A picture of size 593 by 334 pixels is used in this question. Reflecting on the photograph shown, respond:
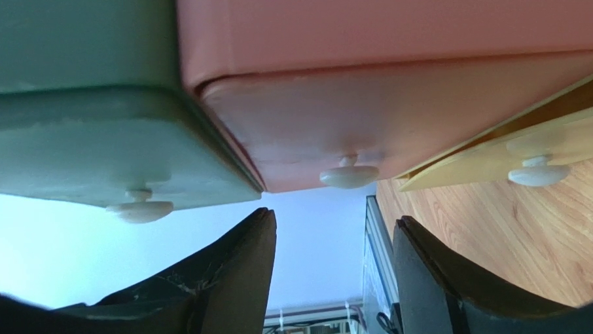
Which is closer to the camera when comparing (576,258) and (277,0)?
(277,0)

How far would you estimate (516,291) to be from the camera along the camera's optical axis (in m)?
0.077

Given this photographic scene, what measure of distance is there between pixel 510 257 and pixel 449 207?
100 mm

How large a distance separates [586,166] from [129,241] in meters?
0.720

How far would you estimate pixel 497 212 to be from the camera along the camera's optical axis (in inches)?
10.58

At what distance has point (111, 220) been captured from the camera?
0.726 m

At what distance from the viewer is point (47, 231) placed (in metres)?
0.727

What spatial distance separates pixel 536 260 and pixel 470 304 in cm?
19.5

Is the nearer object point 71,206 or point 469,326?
point 469,326

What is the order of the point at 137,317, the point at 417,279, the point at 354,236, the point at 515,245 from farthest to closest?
the point at 354,236
the point at 515,245
the point at 417,279
the point at 137,317

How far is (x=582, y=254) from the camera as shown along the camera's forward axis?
0.187 metres

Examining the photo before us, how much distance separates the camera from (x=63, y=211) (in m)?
0.709

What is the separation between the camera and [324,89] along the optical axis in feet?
0.211

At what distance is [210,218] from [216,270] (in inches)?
26.22

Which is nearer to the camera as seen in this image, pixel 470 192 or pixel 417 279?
pixel 417 279

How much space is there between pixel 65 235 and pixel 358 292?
0.555m

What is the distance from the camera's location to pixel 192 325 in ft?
0.228

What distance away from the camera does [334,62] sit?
0.058m

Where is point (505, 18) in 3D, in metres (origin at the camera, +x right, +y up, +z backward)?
(0.030, 0.022, -0.059)

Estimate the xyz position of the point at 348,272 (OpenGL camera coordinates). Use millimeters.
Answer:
(107, -212, -844)

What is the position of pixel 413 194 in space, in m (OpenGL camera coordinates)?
(0.130, -0.031, -0.457)

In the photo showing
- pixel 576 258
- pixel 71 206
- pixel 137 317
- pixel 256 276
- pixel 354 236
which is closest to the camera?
pixel 137 317

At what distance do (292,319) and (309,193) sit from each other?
30.9 centimetres
